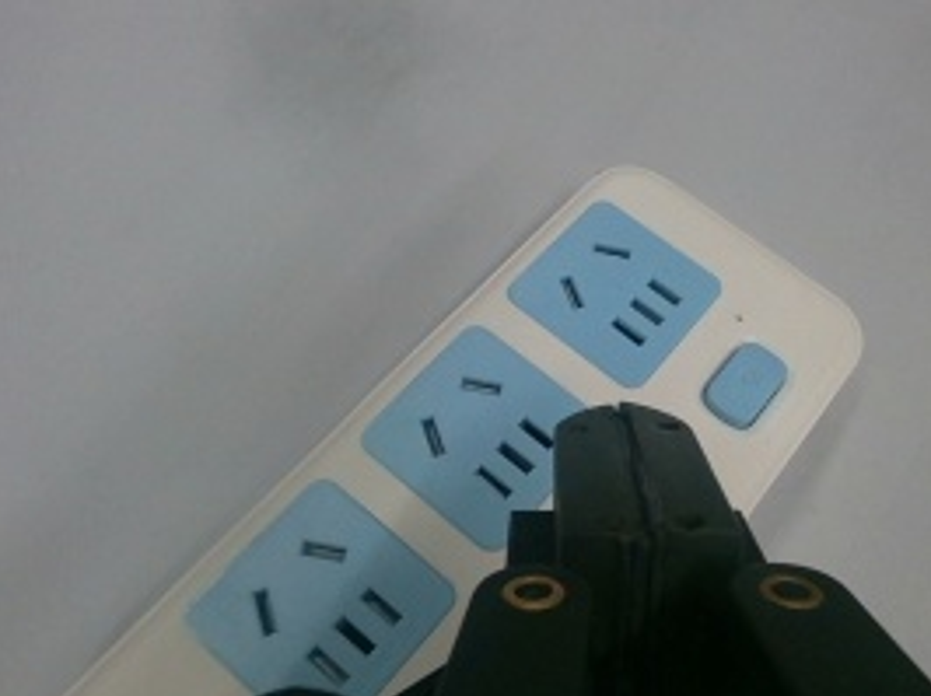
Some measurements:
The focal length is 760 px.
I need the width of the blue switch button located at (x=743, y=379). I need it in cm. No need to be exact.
1 cm

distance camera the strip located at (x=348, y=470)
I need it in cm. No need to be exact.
14 cm

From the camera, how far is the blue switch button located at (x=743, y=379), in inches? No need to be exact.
6 in

